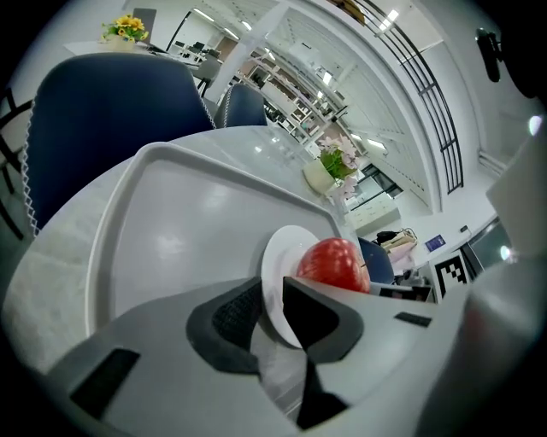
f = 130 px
> Give the depth of the spot at (314,128) relative to the camera.
Around 222.1 centimeters
> Let me know the depth of the apple at pixel (332,263).
Around 11.5 centimeters
> Along the optical axis, what's the offset from the spot at (297,198) to the spot at (379,197)?
Around 332.6 centimeters
> Is it the spot at (361,120) or the spot at (374,253) that's closer to the camera?
The spot at (374,253)
> The spot at (208,129) — depth?
Around 29.2 centimeters
> I'd like the distance from the camera to the spot at (302,222).
Around 24.3 centimeters
